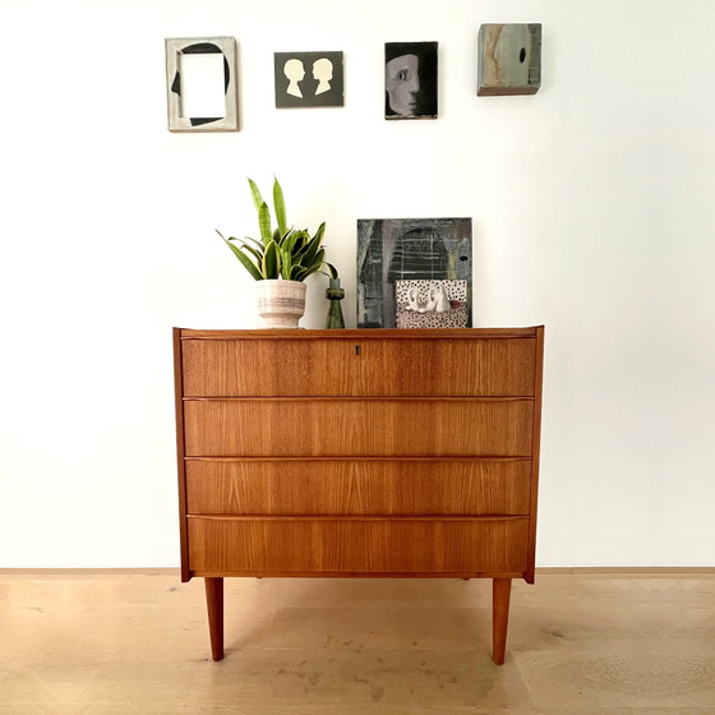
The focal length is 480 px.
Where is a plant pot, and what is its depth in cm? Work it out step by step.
Pixel: (281, 303)
Edge pixels: (258, 281), (298, 326)
Size in pixels = √((298 - 258)² + (326 - 281)²) = 60 px
Real size ≈ 14.1 cm
Depth = focal length · real size / size in pixels = 480 · 14.1 / 60 = 112.8 cm
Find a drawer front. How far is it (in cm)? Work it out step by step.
Pixel: (358, 427)
Edge pixels: (184, 427), (529, 427)
Size in pixels = 529 - 184 = 345 px
Real size ≈ 72.9 cm
Depth = focal length · real size / size in pixels = 480 · 72.9 / 345 = 101.4 cm
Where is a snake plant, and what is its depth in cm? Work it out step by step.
Pixel: (280, 244)
Edge pixels: (248, 181), (336, 277)
Size in pixels = √((336 - 248)² + (277 - 181)²) = 130 px
Real size ≈ 32.3 cm
Depth = focal length · real size / size in pixels = 480 · 32.3 / 130 = 119.3 cm
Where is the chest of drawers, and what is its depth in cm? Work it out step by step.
Pixel: (358, 457)
Edge pixels: (179, 457), (536, 455)
Size in pixels = √((536 - 179)² + (457 - 455)²) = 357 px
Real size ≈ 75.8 cm
Depth = focal length · real size / size in pixels = 480 · 75.8 / 357 = 101.9 cm
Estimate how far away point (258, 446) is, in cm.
101.8
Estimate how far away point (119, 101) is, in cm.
132.0
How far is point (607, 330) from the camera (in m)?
1.351
